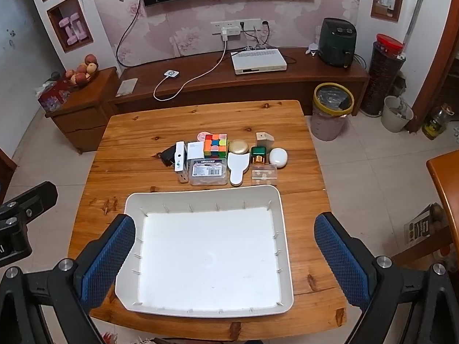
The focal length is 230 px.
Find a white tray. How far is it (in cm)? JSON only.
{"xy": [208, 253], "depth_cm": 42.9}
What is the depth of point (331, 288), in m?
0.354
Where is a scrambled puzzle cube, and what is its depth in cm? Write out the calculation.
Location: (214, 143)
Edge pixels: (204, 145), (227, 145)
Apparent size = 227 − 204 = 23 px
True size ≈ 5.5 cm
Distance = focal length × true size / apparent size = 230 × 5.5 / 23 = 55.0 cm
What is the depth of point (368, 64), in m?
1.416
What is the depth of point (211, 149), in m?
0.528
